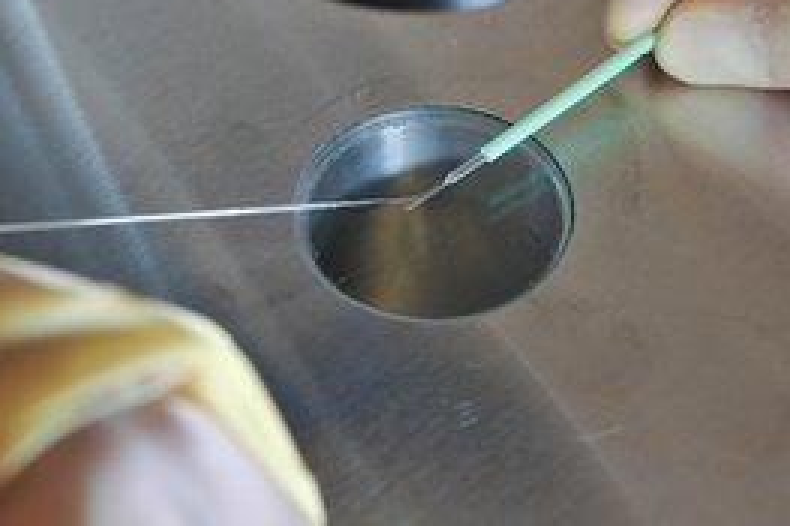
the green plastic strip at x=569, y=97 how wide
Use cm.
0.3
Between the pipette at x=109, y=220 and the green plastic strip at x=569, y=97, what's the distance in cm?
6.7
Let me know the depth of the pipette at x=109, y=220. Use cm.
45.1
